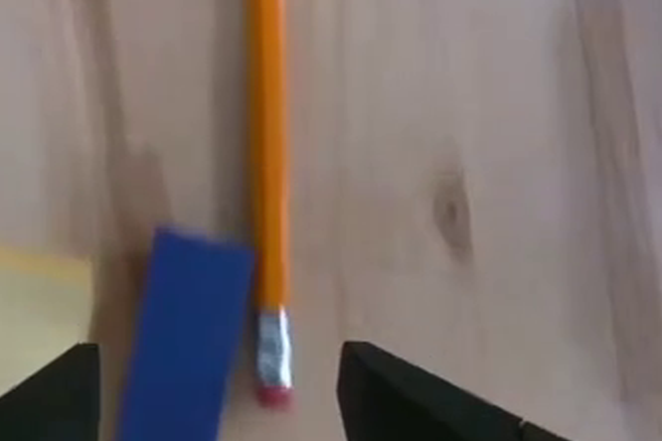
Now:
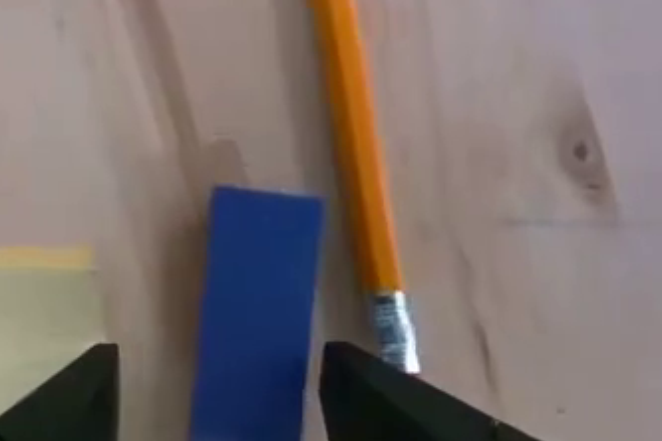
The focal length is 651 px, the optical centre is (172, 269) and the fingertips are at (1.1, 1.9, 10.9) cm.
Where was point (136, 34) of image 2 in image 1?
[83, 37]
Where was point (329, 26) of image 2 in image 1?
[259, 76]
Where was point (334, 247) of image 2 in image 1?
[248, 281]
